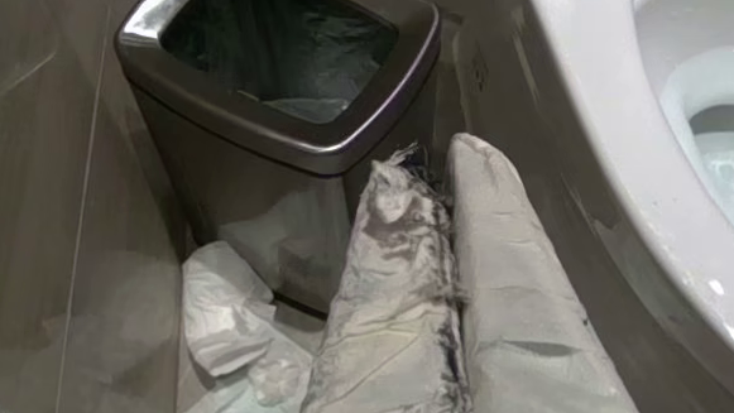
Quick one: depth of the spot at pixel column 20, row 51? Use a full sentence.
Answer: Along the camera's viewing axis, the spot at pixel column 20, row 51 is 52.3 centimeters out.
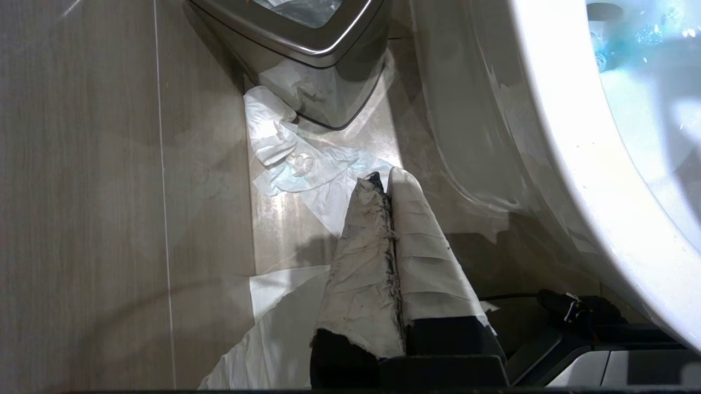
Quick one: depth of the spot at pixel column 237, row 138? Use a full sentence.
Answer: Along the camera's viewing axis, the spot at pixel column 237, row 138 is 63.9 centimeters out.
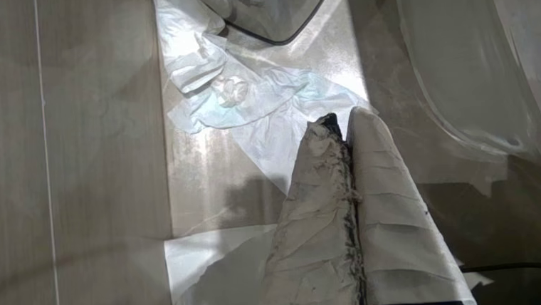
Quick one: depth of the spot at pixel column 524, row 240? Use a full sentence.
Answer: Along the camera's viewing axis, the spot at pixel column 524, row 240 is 62.8 centimeters out.
